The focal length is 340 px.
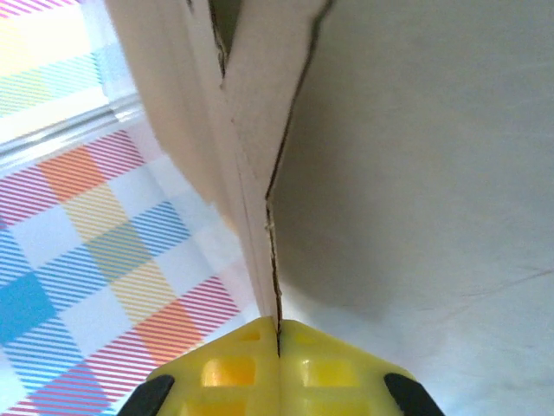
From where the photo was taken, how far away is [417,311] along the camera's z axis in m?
0.175

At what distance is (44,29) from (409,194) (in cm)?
52.6

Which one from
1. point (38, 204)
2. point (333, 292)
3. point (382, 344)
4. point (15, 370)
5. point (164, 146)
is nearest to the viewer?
point (382, 344)

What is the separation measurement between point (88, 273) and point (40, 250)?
90 millimetres

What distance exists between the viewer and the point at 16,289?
0.561 metres

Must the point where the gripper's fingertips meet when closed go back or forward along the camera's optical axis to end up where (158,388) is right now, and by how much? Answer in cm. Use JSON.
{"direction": "back", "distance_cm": 3.0}

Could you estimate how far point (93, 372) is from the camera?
0.561 meters

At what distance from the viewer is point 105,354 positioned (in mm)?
572

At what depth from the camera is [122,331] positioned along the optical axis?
589mm

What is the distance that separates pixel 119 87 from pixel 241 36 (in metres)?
0.404

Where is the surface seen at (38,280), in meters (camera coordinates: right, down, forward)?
(-0.399, 0.121, 0.574)

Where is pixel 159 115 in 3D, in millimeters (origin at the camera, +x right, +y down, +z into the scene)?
(-127, -105, 381)

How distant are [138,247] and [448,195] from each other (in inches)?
23.80

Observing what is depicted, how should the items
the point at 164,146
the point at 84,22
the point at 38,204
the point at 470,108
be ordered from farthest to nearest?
the point at 38,204
the point at 84,22
the point at 164,146
the point at 470,108

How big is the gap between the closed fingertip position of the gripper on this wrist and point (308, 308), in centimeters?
22.0

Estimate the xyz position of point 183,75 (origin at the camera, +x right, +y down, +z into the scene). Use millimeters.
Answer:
(-69, -103, 262)

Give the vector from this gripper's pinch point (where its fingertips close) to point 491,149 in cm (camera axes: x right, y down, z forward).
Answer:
(6.5, -5.3, 1.1)

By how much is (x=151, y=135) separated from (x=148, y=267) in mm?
272

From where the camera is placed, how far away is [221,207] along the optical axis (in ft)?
1.185

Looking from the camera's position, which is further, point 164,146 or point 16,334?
point 16,334

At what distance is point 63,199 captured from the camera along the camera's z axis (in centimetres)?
61.9

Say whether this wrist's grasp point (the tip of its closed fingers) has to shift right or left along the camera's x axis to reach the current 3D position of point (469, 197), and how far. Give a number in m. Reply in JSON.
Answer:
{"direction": "right", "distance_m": 0.067}

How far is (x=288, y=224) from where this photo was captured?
250 mm

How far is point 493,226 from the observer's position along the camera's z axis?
0.116 meters

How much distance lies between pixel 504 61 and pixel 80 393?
0.682 metres

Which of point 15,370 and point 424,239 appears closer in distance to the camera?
point 424,239
